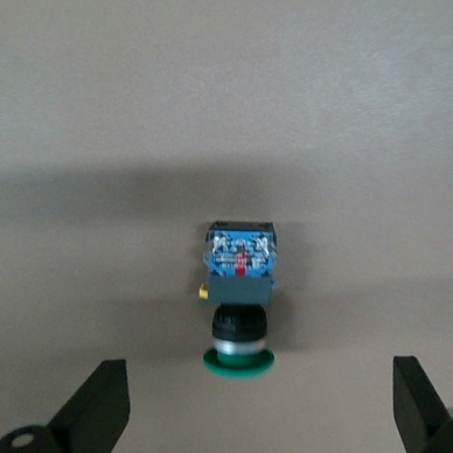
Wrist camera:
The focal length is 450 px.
| the button seen at (x=239, y=293) sideways distance from gripper | Left 1.3 cm. |
| jaw tips to the button seen at (x=239, y=293) forward along the approach axis | 5.9 cm. |
